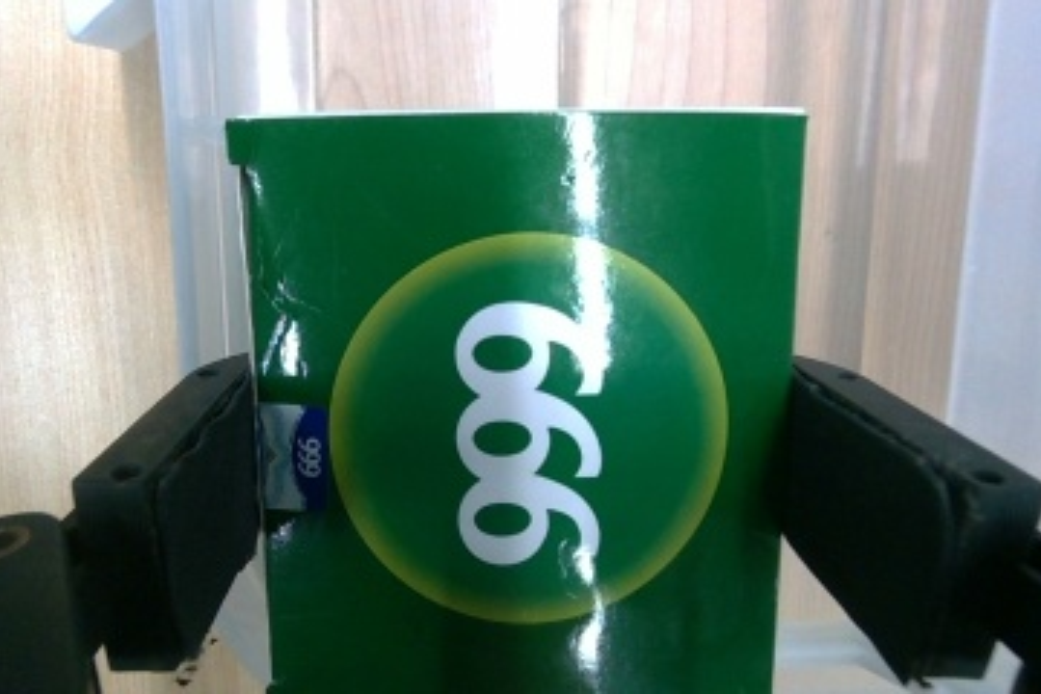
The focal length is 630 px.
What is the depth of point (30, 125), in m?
0.184
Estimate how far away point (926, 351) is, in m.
0.208
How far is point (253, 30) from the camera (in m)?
0.184
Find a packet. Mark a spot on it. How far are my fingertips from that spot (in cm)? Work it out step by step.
Where the fingertips would meet: pixel (508, 383), depth ≈ 11.2 cm
Packet: pixel (521, 267), depth ≈ 7.9 cm
Ahead = object depth − fingertip depth = 7.9 − 11.2 = -3.3 cm
Right of the fingertips ≈ -0.1 cm
Down from the fingertips ≈ -1.6 cm
Total distance = √(ahead² + right² + down²) = √((-3.3)² + (-0.1)² + (-1.6)²) = 3.7 cm
